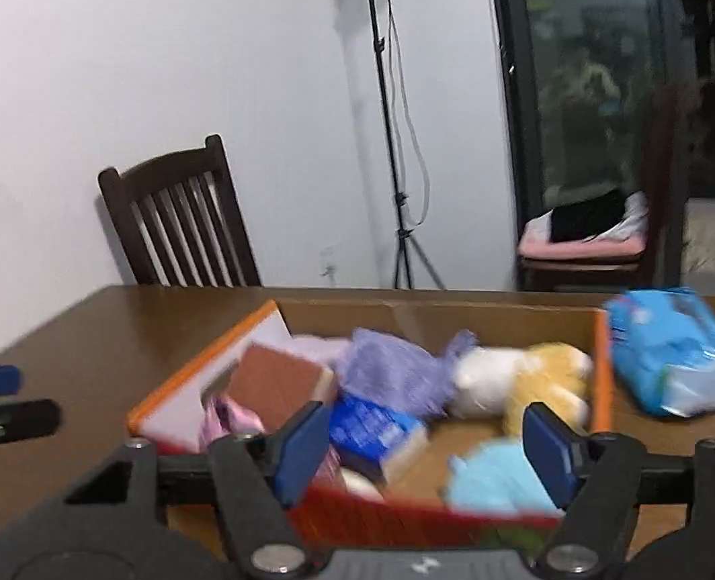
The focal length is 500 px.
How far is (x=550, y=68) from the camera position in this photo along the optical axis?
1621 mm

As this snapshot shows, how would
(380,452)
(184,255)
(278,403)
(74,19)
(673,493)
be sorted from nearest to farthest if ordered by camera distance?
1. (673,493)
2. (380,452)
3. (278,403)
4. (74,19)
5. (184,255)

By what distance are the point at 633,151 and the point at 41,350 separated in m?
1.944

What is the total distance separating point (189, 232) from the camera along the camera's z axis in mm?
1124

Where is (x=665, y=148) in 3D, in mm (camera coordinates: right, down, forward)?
(837, -401, 1147)

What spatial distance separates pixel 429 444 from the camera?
370mm

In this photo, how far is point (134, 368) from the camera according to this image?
583 mm

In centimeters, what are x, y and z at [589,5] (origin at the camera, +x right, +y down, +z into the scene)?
(80.5, -105.3, 145.8)

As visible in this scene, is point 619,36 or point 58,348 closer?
point 58,348

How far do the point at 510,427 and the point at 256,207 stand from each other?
1222 mm

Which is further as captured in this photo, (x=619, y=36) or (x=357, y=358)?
(x=619, y=36)

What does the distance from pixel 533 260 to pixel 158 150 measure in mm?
1100

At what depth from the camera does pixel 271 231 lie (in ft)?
4.900

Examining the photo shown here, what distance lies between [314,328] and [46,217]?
0.672m

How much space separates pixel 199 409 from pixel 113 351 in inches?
12.51

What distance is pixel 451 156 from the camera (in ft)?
5.853

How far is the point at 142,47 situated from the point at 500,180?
1305mm

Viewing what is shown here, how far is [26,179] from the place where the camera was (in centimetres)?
76.9

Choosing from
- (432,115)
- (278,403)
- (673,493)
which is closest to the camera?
(673,493)

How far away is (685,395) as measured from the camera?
12.26 inches

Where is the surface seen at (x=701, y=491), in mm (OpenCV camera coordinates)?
(54, 33, 61)

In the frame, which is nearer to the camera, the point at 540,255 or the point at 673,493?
the point at 673,493

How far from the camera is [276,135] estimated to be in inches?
58.35
